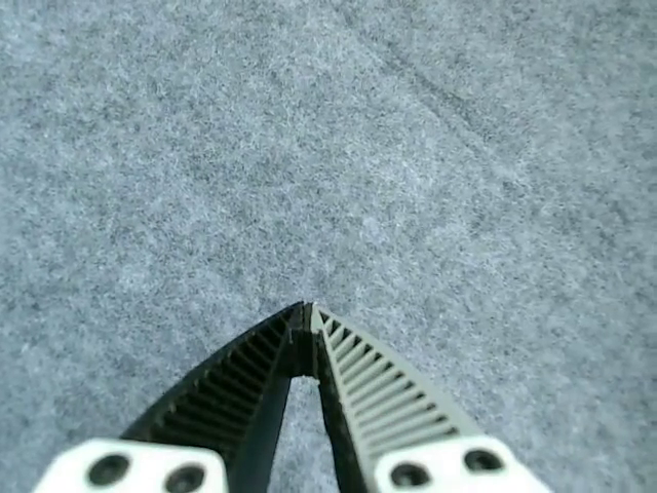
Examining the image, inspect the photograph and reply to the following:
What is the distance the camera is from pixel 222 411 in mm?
88

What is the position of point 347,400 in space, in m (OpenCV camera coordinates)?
(0.005, 0.031, 0.090)

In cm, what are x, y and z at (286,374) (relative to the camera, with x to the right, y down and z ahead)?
(-0.8, 3.2, 11.1)

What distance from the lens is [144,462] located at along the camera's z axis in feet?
0.231

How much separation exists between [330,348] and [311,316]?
13 millimetres

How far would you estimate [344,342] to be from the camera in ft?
0.347

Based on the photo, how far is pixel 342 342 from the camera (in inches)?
4.32

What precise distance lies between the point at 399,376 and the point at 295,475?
0.061 m

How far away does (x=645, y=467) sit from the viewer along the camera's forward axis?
0.151 metres

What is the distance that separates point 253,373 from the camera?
0.327 feet

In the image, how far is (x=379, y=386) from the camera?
0.093m

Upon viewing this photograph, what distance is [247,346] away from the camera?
10.6 centimetres

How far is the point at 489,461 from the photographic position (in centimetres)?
7.5

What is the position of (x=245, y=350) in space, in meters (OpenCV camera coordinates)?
(-0.017, 0.025, 0.106)
